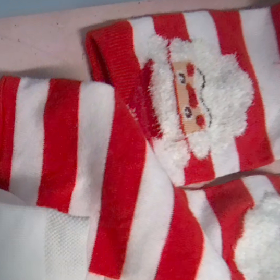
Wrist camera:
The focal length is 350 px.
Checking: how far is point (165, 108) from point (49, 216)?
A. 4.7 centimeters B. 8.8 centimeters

B

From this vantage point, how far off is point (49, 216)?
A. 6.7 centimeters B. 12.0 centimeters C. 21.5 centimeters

B

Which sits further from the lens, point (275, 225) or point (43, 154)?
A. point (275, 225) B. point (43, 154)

A

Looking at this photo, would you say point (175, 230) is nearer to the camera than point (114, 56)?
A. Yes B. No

A

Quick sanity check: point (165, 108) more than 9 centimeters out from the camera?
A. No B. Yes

B

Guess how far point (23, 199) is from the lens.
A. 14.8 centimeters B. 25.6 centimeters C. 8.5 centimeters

A

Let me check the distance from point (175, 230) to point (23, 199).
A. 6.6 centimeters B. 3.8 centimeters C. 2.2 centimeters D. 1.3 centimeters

A

